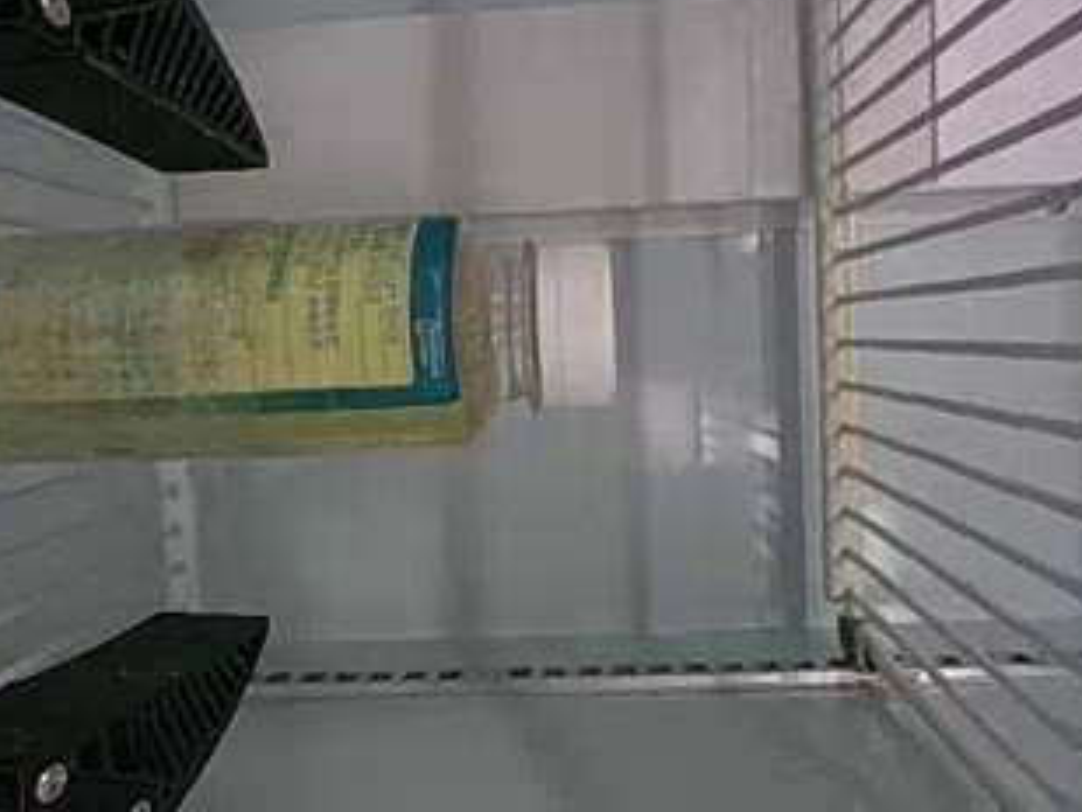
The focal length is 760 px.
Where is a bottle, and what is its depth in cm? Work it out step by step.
Pixel: (204, 341)
Opposite edges: (256, 225), (265, 452)
Span in the image = sqrt((265 - 256)**2 + (452 - 225)**2) = 227 px
True span ~ 5.1 cm
Distance from the camera = focal length * true span / span in the image = 760 * 5.1 / 227 = 17.1 cm
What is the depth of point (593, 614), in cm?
35.0
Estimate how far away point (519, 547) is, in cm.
34.9
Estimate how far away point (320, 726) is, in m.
0.28
